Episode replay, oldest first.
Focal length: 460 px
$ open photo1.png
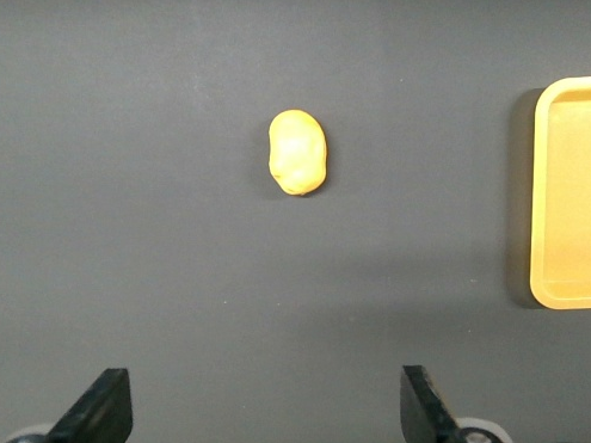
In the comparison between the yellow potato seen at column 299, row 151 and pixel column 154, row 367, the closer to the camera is the yellow potato seen at column 299, row 151.
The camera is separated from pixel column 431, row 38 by 52 centimeters.
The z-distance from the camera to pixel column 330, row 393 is 59 centimeters.
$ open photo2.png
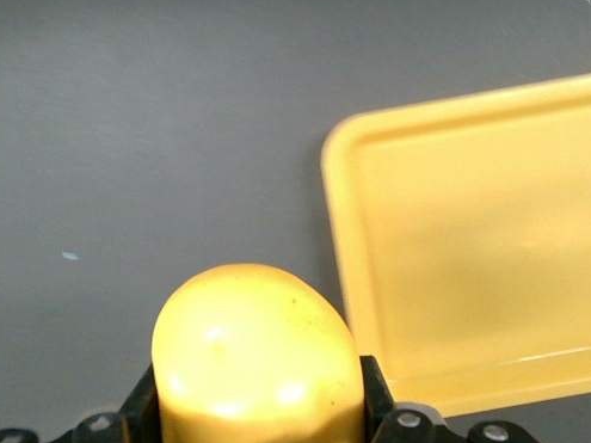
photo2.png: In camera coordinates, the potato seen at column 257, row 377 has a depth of 12 centimeters.
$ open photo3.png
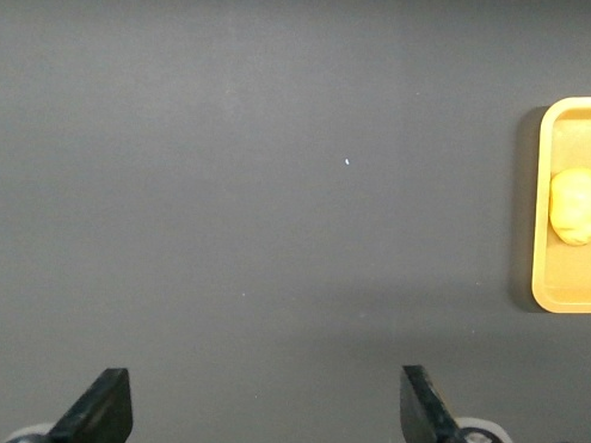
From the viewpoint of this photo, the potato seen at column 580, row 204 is 53 centimeters away.
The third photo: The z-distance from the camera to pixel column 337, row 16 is 57 centimeters.
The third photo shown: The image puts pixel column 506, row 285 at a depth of 60 centimeters.
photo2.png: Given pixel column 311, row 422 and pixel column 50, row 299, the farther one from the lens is pixel column 50, row 299.
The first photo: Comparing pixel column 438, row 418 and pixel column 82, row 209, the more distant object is pixel column 82, row 209.
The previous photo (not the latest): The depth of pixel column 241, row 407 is 12 centimeters.
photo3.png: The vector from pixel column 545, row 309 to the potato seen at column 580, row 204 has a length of 15 centimeters.
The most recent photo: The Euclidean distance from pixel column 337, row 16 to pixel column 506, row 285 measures 41 centimeters.
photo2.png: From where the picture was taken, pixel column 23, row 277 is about 40 centimeters away.
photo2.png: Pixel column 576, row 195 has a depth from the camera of 39 centimeters.
